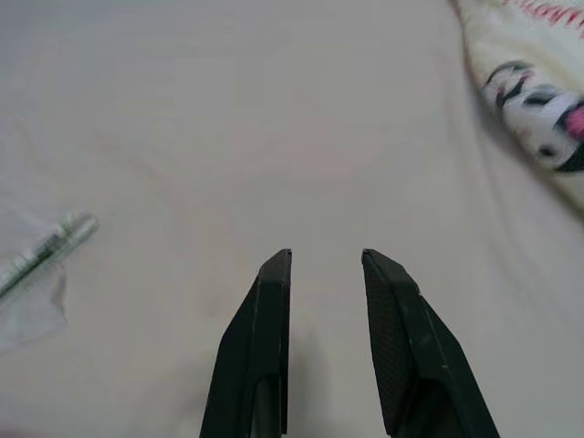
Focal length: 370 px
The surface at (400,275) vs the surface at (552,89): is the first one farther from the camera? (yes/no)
No

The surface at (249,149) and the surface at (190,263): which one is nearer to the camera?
It looks like the surface at (190,263) is nearer.

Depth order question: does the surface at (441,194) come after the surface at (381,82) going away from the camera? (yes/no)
No

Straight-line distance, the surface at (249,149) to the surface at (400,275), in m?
~0.343 m

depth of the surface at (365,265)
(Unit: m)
0.110 m.

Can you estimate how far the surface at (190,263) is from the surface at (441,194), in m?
Estimated: 0.251 m.

